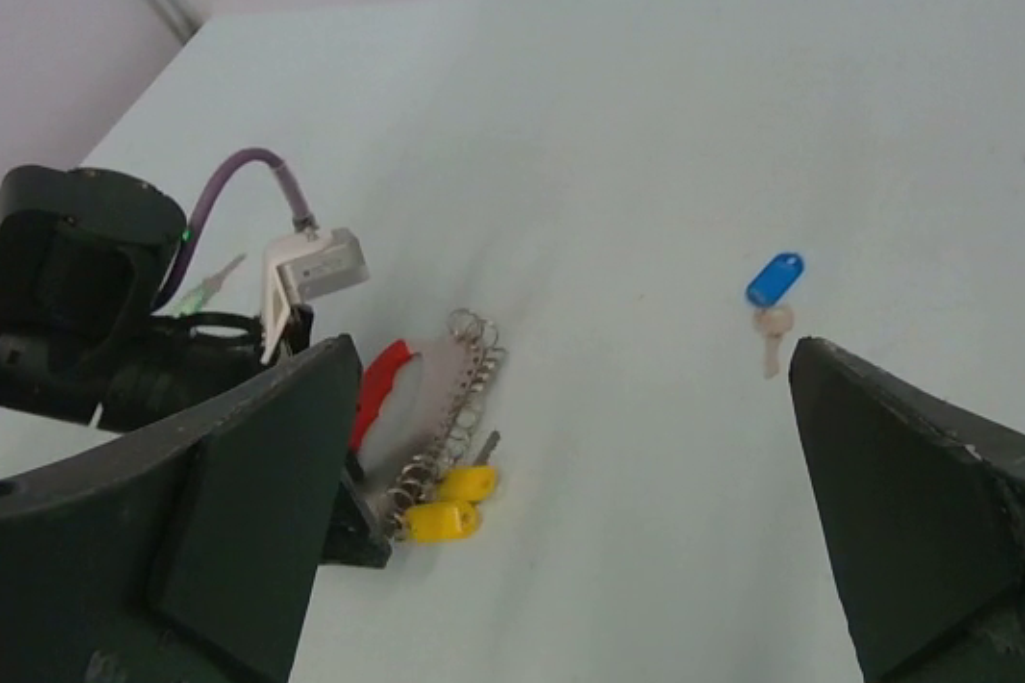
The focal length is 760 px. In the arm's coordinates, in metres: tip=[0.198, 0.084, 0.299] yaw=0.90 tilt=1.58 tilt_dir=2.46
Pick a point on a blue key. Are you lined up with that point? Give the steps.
Blue key: at (770, 285)
Going straight down, the gripper lands at: (747, 668)
Error right in the image: about 0.047 m
Error up in the image: about 0.222 m
Image right, in the arm's axes = (cos(yaw), sin(yaw)) = (cos(0.90), sin(0.90)) = (0.622, 0.783)
Image up, in the arm's axes = (-sin(yaw), cos(yaw)) = (-0.783, 0.622)
Move = error right * image right + error up * image up = 0.047 * (0.622, 0.783) + 0.222 * (-0.783, 0.622) = (-0.145, 0.175) m
Target = tip + move = (0.198, 0.084) + (-0.145, 0.175) = (0.053, 0.259) m
Distance to move = sqrt((-0.145)^2 + 0.175^2) = 0.227 m
Lined up (within 0.02 m)? 0.227 >= 0.02, so no
